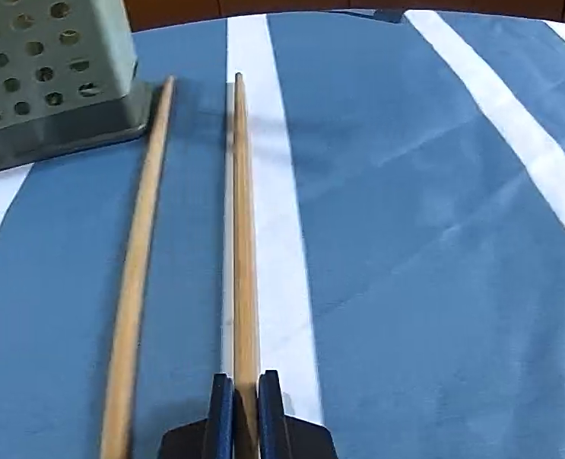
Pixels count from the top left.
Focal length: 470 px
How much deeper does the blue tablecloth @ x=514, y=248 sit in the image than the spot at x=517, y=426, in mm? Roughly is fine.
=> Looks like 45 millimeters.
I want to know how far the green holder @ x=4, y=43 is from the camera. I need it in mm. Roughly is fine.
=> Somewhere near 167 millimeters.
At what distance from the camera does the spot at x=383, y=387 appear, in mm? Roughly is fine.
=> Maybe 123 millimeters.
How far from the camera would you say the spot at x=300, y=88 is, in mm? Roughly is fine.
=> Approximately 236 millimeters.
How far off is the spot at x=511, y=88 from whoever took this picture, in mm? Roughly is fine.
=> I'd say 234 millimeters.
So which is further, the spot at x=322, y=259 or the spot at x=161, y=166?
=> The spot at x=161, y=166, by depth.
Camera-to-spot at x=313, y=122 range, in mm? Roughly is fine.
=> The spot at x=313, y=122 sits about 213 millimeters away.
